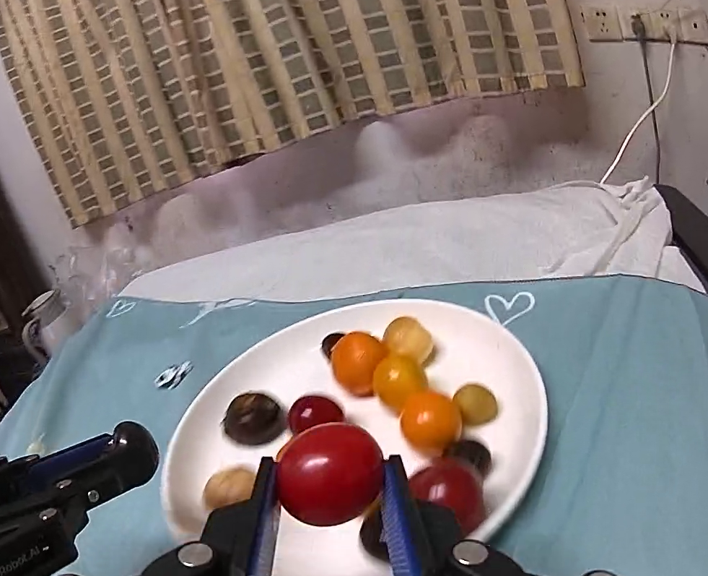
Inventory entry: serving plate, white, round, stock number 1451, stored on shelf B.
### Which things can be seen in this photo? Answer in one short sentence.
There is a white plate of small round fruits, a gripper holding a red one, a teal cloth, a white cloth, a patterned curtain, and wall sockets with cords.

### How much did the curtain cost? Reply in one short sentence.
I can't tell the curtain's price from a photo.

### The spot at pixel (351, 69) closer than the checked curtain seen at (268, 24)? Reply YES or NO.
NO

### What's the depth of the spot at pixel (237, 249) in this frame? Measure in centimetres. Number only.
70.4

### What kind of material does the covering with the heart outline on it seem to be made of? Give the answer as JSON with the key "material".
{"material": "fabric"}

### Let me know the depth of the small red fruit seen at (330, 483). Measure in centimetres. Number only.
10.4

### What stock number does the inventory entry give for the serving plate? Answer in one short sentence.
The serving plate's stock number is 1451.

